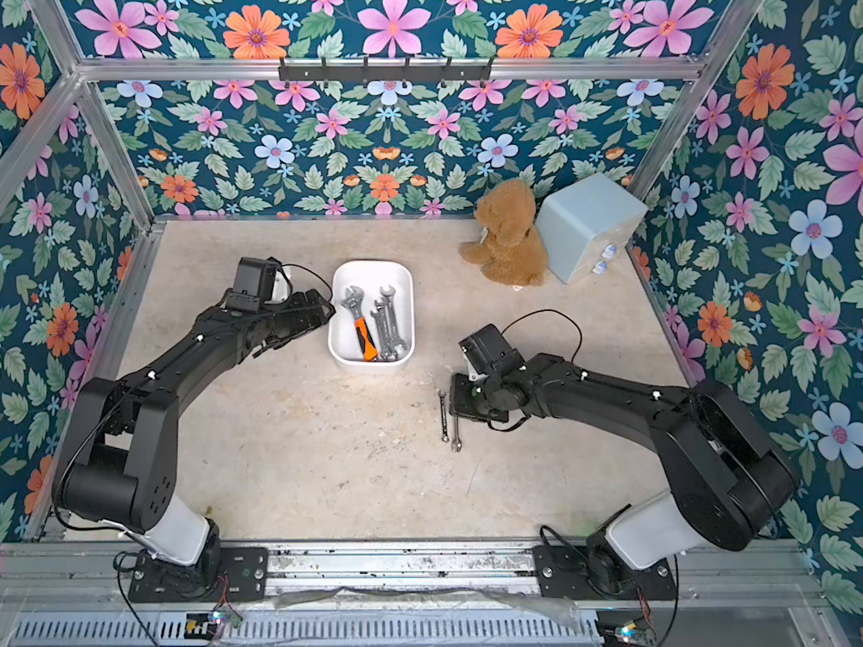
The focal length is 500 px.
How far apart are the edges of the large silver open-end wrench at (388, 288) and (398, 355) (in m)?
0.157
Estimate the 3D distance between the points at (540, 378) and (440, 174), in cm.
63.5
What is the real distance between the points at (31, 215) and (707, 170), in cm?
125.9
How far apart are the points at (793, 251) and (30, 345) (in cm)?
127.5
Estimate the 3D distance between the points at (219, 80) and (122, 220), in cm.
42.8
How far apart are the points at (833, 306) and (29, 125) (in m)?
1.279
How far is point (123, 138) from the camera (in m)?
1.091
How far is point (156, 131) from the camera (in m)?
1.080
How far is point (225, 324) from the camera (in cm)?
65.3
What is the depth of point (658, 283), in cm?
113.3
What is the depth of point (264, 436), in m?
0.893
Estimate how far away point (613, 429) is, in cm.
55.6
